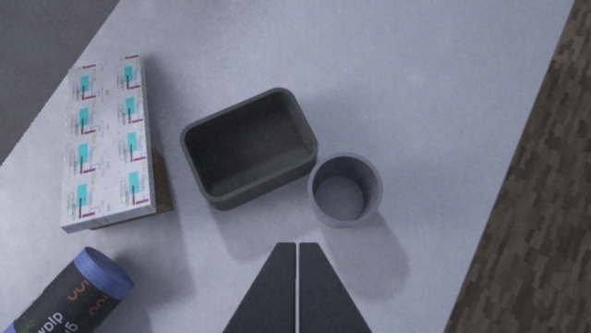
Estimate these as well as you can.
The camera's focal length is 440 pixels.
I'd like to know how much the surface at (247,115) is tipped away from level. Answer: 90°
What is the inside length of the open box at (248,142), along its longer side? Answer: 12.7 cm
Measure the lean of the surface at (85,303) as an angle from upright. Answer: 59°
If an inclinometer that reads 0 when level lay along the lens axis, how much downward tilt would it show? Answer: 74°
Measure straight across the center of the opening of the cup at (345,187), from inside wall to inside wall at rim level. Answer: 6.8 cm
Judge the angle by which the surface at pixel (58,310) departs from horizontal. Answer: 5°
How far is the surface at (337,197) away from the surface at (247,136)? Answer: 13.2 cm
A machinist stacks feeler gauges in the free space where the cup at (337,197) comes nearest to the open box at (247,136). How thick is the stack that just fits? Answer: 1.0 cm
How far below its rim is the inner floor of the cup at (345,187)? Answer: 6.4 cm
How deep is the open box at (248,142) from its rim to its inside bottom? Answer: 5.1 cm
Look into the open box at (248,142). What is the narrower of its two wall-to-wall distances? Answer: 8.5 cm
